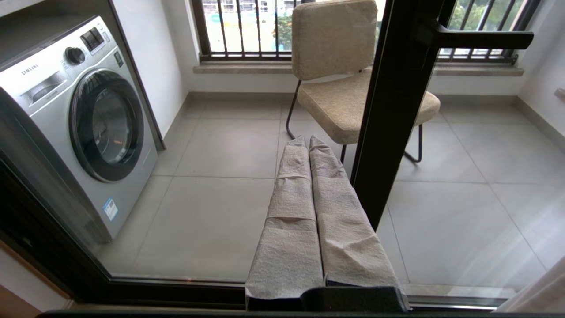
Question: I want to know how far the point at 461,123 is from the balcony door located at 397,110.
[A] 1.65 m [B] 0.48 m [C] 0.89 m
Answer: A

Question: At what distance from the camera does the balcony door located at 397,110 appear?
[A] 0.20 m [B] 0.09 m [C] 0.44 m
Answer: C

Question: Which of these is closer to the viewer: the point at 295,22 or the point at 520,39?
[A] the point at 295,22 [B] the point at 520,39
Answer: B

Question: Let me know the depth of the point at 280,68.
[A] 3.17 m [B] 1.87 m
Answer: B

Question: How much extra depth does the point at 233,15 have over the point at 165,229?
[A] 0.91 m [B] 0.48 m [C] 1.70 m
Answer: B

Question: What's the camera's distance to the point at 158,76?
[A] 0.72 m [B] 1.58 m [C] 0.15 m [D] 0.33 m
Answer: B

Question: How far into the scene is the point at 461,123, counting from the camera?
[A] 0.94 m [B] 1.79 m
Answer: B

